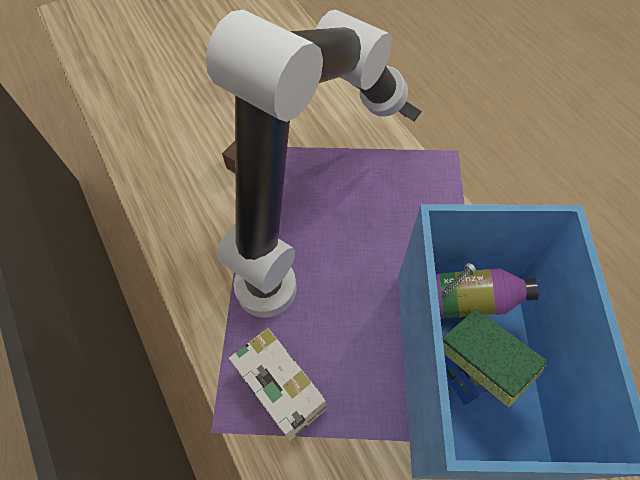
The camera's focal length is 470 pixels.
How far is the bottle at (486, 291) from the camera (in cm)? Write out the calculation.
Physical size ~ 5.7 cm
Edge pixels: (485, 270), (489, 314)
Apparent size = sqrt((489 - 485)**2 + (314 - 270)**2) = 44 px
Distance = focal length * physical size / apparent size = 470 * 5.7 / 44 = 60.9 cm
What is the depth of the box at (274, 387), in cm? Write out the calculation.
Physical size ~ 6.5 cm
Edge pixels: (259, 399), (299, 368)
Apparent size = sqrt((299 - 259)**2 + (399 - 368)**2) = 51 px
Distance = focal length * physical size / apparent size = 470 * 6.5 / 51 = 59.9 cm
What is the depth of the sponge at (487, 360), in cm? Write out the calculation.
Physical size ~ 7.0 cm
Edge pixels: (474, 377), (510, 334)
Apparent size = sqrt((510 - 474)**2 + (377 - 334)**2) = 56 px
Distance = focal length * physical size / apparent size = 470 * 7.0 / 56 = 58.8 cm
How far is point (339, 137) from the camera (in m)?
0.931
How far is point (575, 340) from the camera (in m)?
0.586
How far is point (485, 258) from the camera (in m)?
0.703
